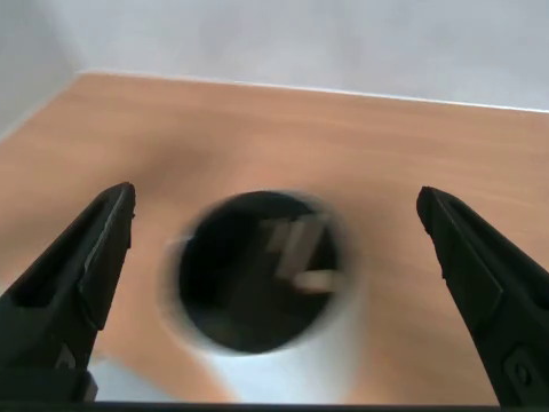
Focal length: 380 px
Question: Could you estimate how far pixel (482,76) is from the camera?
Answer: Maybe 62.0 cm.

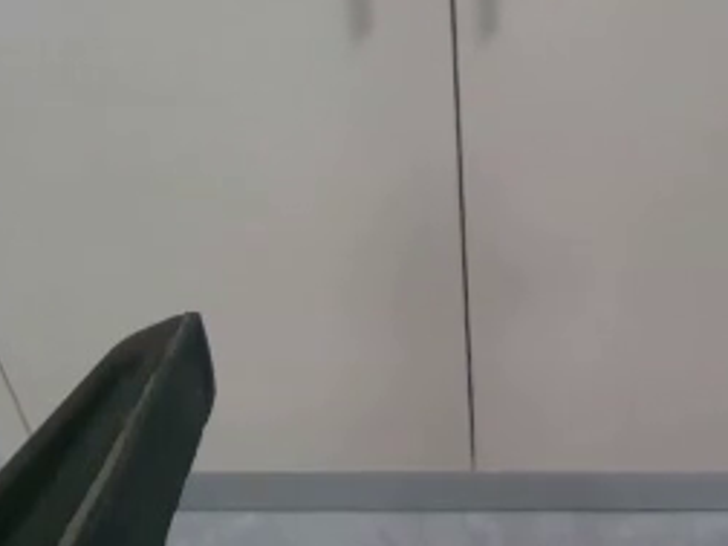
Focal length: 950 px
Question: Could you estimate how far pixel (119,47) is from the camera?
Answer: Maybe 69.4 cm.

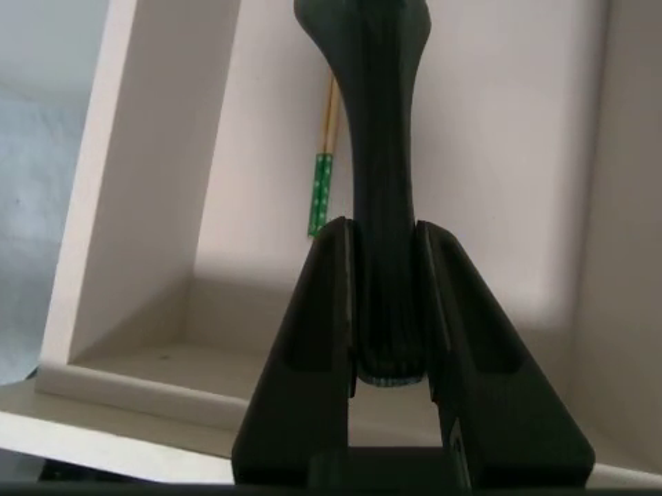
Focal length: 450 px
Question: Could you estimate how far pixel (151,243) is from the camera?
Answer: Maybe 33.5 cm.

